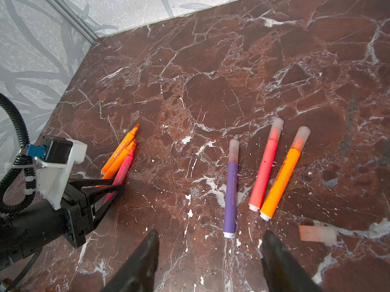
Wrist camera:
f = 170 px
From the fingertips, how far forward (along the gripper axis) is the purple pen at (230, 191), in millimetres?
130 millimetres more.
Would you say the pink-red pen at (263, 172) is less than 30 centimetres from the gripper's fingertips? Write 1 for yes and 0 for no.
1
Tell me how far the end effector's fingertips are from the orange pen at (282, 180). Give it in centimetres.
Around 17.0 centimetres, I'd say.
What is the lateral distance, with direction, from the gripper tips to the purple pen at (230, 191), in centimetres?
For the purple pen at (230, 191): 3.5 centimetres right.
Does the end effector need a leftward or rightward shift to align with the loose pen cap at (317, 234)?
Confirmed: right.
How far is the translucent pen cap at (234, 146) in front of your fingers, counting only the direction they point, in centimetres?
18.2 centimetres forward.
